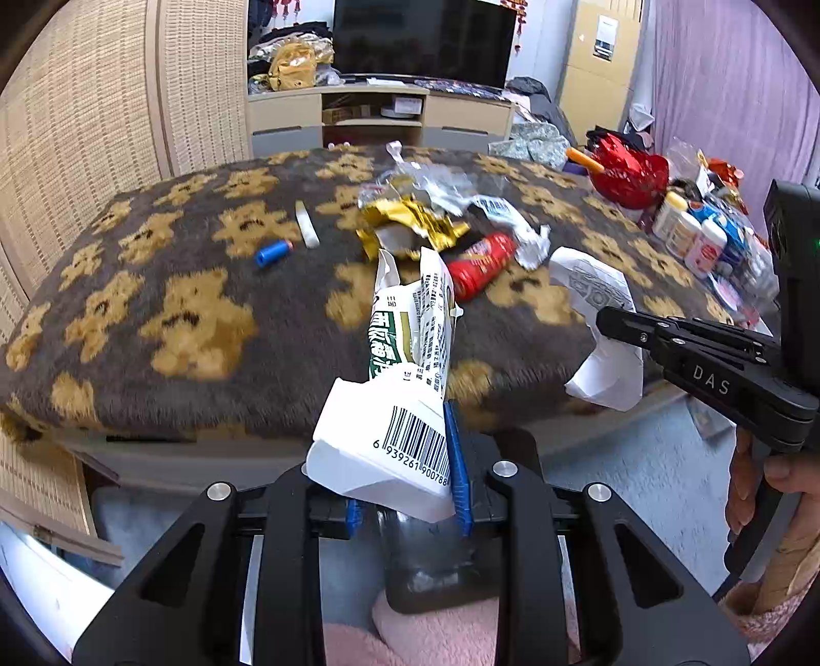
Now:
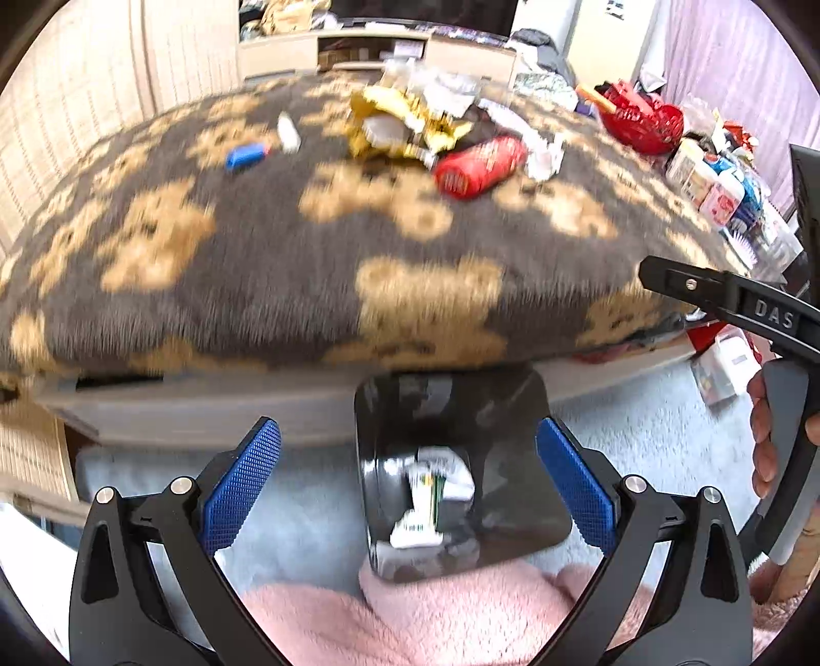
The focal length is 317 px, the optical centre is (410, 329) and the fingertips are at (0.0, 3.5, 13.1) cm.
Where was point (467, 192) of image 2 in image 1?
[465, 295]
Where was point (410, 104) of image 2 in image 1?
[416, 212]
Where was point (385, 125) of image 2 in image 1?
[394, 234]
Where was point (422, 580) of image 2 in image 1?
[430, 612]
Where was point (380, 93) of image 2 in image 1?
[389, 206]
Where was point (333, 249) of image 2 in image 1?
[358, 356]
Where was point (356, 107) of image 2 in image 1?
[368, 215]
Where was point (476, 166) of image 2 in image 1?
[472, 270]
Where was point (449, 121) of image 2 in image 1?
[450, 222]
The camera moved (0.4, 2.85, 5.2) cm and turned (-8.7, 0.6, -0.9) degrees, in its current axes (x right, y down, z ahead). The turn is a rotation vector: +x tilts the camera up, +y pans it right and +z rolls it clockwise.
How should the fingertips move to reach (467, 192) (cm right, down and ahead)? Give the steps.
In image 1: (465, 295)
Lens distortion: too large to triangulate
Depth by eye: about 20.0 cm
Right of the camera: about 3.9 cm
Down from the camera: about -9.4 cm
Offset = (right, down, depth) - fingertips = (3.9, -9.4, 20.0) - (0.0, 3.5, 13.1) = (3.9, -12.9, 6.9) cm
Between the fingers? no
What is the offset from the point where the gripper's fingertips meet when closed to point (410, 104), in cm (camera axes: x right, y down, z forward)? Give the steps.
In image 1: (416, 212)
Lens distortion: too large to triangulate
Depth by eye: about 19.4 cm
Right of the camera: about 0.0 cm
Down from the camera: about -16.9 cm
Offset = (right, down, depth) - fingertips = (0.0, -16.9, 19.4) - (0.0, 3.5, 13.1) = (0.0, -20.4, 6.3) cm
Between the fingers? no
